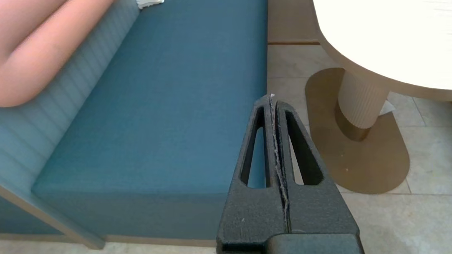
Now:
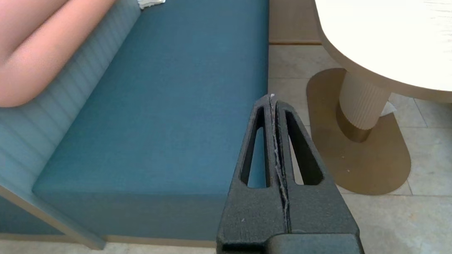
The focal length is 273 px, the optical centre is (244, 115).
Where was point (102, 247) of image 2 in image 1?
[101, 247]
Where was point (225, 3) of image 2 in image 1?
[223, 2]
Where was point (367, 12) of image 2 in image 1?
[365, 11]
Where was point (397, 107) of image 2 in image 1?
[396, 106]
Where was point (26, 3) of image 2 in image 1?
[24, 3]
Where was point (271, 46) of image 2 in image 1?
[269, 46]
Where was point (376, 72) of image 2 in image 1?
[374, 71]
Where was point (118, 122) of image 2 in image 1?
[117, 122]
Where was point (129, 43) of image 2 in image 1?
[128, 42]
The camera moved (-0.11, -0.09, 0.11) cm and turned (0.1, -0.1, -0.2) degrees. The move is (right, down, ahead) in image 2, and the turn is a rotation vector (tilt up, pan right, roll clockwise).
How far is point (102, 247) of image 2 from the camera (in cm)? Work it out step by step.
Same point in image 1: (101, 247)
Lens distortion: small
Corrected for the turn = (101, 247) rotated by (-0.1, 0.1, 0.2) degrees = (101, 247)
Disparity in x = 101 - 102 = -1 px, too small to triangulate
Estimated depth ≈ 82.3 cm
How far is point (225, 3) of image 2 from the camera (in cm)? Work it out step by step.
Same point in image 1: (223, 2)
Lens distortion: small
Corrected for the turn = (223, 2) rotated by (-0.1, 0.1, 0.2) degrees = (224, 3)
Disparity in x = 224 - 225 = -1 px, too small to triangulate
Estimated depth ≈ 106.2 cm
